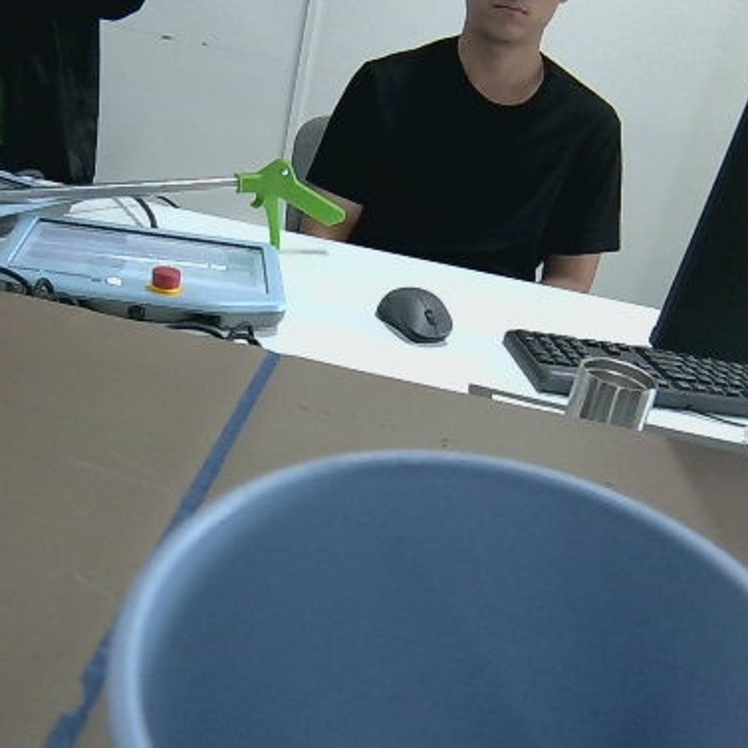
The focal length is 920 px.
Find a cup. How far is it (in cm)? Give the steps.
Pixel: (614, 391)
Edge pixels: (574, 383), (653, 400)
Size in pixels = sqrt((653 - 574)^2 + (400 - 383)^2) = 81 px
True size: about 5.6 cm
Depth = focal length * true size / size in pixels = 920 * 5.6 / 81 = 63.6 cm
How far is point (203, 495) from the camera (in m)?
0.460
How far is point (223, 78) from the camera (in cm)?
241.5
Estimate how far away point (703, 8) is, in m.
2.275
